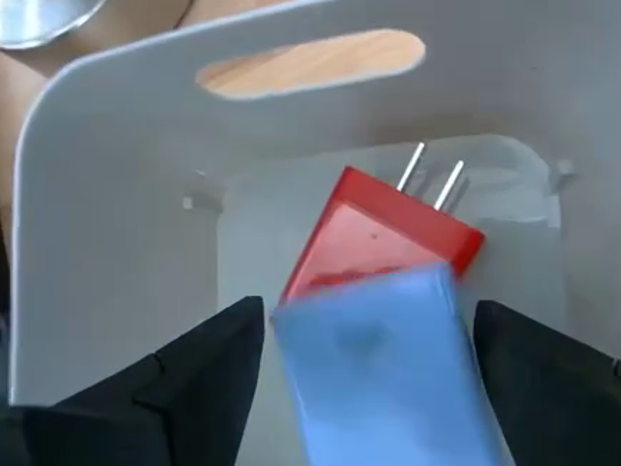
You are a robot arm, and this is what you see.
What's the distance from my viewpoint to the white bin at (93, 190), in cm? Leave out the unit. 13.1
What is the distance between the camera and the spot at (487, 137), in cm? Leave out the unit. 15.2
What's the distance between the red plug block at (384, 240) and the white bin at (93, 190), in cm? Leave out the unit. 8.3
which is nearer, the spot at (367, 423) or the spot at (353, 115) spot at (367, 423)
